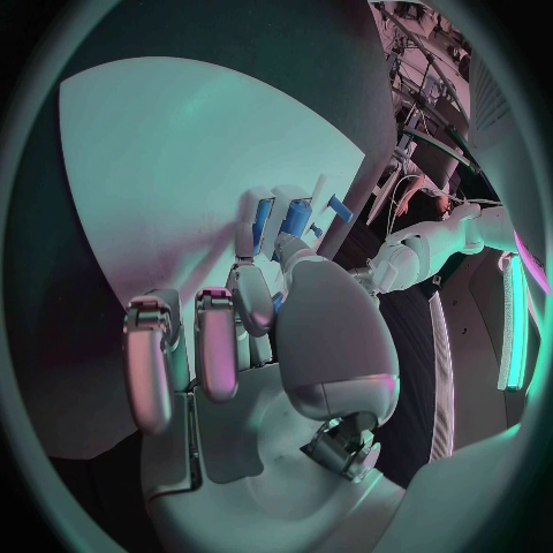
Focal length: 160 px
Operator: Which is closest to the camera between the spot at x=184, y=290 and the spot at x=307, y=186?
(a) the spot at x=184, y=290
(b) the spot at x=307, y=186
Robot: a
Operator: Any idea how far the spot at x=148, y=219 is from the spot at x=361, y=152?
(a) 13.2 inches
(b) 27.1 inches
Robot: a
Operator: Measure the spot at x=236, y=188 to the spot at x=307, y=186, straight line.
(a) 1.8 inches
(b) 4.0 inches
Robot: b
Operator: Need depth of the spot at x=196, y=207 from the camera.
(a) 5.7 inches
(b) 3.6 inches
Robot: b
